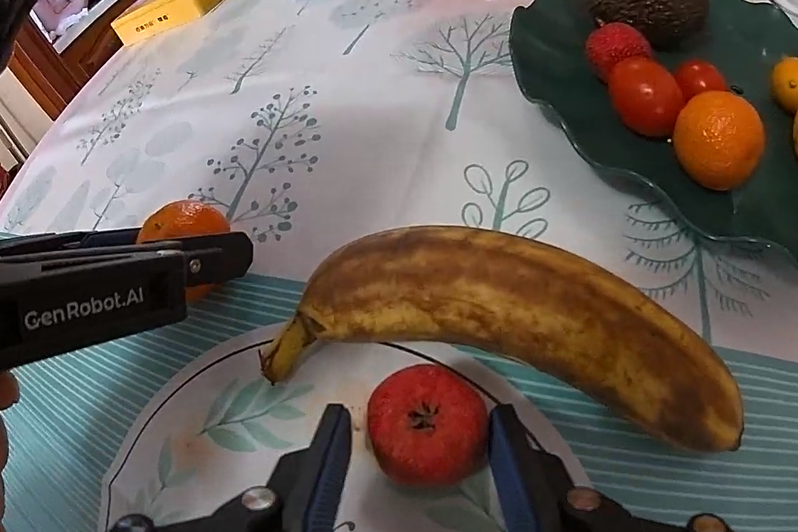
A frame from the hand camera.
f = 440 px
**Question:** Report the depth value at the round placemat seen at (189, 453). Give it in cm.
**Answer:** about 14.6 centimetres

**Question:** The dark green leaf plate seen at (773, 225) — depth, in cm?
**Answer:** about 12.3 centimetres

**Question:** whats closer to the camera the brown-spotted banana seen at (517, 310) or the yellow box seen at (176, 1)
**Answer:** the brown-spotted banana

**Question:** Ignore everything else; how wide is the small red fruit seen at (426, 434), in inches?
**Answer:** about 1.3 inches

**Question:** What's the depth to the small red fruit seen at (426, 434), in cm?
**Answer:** about 10.8 centimetres

